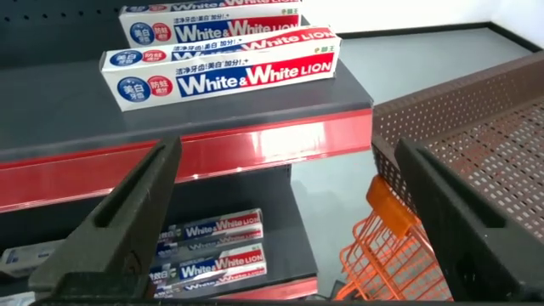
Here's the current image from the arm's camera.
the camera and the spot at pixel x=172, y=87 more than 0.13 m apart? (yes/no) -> yes
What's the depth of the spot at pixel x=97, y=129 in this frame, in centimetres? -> 24.5 cm
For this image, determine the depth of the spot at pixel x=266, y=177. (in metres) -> 0.747 m
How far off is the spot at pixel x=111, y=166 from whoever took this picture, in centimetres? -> 24.1 cm
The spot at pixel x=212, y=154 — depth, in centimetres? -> 25.3 cm
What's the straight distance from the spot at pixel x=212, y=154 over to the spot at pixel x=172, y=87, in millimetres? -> 75 mm
